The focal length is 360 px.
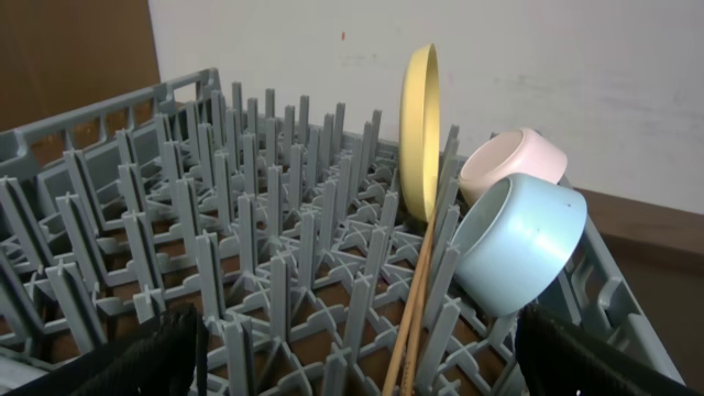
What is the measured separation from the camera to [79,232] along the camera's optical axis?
0.846ft

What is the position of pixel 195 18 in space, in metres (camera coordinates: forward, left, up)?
(0.595, 0.268, 0.303)

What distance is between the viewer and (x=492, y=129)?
56.6 centimetres

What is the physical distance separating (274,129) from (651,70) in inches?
20.53

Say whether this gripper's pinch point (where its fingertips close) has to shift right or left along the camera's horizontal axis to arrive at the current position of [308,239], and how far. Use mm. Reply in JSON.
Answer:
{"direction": "left", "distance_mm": 35}

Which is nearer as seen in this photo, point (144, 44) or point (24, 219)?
point (24, 219)

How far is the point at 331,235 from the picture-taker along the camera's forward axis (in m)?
0.343

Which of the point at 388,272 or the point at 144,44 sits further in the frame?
the point at 144,44

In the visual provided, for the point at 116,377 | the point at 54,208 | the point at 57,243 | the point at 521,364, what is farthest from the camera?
the point at 54,208

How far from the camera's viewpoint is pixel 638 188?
0.556 metres

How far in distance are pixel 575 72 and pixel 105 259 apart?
0.617 m

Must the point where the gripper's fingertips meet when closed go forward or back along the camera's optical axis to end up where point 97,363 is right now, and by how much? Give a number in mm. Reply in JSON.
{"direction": "back", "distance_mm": 34}

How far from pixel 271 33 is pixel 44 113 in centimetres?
34.0

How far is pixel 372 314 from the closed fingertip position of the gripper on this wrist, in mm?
204

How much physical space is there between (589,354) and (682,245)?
0.555 meters

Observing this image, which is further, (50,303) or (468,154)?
(468,154)

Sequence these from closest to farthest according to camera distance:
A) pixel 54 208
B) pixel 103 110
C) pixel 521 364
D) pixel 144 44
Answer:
pixel 521 364, pixel 54 208, pixel 103 110, pixel 144 44

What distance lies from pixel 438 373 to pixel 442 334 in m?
0.057

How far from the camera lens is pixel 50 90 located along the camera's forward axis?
48.4 centimetres

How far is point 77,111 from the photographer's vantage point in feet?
1.155

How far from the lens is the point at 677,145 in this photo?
0.517 metres

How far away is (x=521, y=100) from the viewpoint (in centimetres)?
53.7

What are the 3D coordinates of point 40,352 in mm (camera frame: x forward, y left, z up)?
(242, 216, -106)

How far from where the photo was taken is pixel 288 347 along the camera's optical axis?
0.255 m

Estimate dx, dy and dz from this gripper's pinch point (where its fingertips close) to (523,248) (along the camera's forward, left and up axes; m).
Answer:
(0.141, -0.113, 0.001)

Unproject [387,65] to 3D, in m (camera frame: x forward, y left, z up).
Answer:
(0.559, -0.051, 0.208)

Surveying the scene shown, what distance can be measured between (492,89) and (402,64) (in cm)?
14.3
